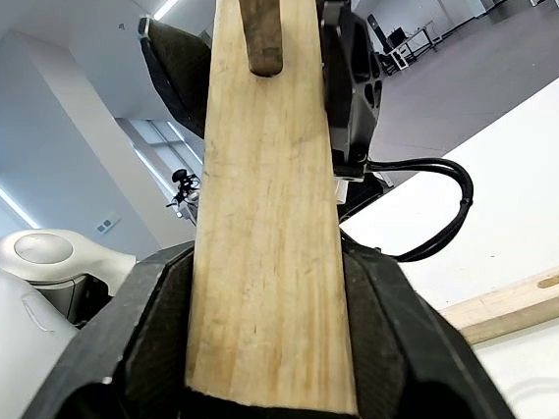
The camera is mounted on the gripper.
1. Depth of the point at (37, 235) from the viewer?
25.0 cm.
2. For the point at (64, 279) and the point at (222, 71), whose distance to the camera is larger?
The point at (64, 279).
3. Estimate the camera's range to the point at (202, 251).
8.4 cm.
4. Find the real distance, not the image one, between the point at (542, 280) and the point at (64, 279).
41.3 cm.
5. Now find how far the point at (37, 235) is from the point at (222, 71).
24.3 cm.
6. i need the depth for the point at (318, 369)
6.9 cm.
7. Give me the direct distance from the point at (88, 279) to the point at (318, 369).
26.1 cm.
8. camera to the point at (542, 280) distance pls
26.5 cm.
